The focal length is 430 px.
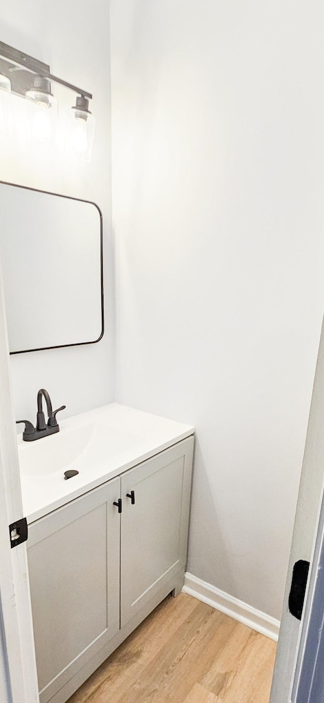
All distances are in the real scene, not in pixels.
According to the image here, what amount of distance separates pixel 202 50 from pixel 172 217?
1.75 feet

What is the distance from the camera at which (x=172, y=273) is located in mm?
1754

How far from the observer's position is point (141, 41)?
1.71m

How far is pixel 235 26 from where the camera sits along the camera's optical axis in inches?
58.9

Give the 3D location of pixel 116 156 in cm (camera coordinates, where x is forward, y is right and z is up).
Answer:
(186, -19, 79)

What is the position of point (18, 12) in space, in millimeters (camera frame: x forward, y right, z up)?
(1493, -448, 1058)

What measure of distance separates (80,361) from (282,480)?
960 millimetres

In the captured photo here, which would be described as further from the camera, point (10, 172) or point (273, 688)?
point (10, 172)

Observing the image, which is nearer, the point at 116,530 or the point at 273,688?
the point at 273,688

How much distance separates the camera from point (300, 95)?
1390 mm

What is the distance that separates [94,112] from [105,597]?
1818 millimetres

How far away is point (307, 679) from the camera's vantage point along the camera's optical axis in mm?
426

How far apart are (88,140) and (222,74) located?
53 centimetres

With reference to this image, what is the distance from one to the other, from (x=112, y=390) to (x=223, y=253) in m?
0.83

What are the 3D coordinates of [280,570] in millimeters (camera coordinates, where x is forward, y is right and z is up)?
(1607, 476, -877)

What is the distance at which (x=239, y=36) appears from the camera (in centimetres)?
149

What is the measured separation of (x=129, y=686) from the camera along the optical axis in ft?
4.67

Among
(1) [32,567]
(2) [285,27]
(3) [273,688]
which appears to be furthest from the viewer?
(2) [285,27]

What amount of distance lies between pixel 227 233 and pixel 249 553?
127 centimetres

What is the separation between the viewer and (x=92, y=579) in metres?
1.36

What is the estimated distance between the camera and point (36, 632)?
3.88 ft

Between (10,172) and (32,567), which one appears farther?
(10,172)

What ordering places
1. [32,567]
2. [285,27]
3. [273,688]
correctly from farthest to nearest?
1. [285,27]
2. [32,567]
3. [273,688]
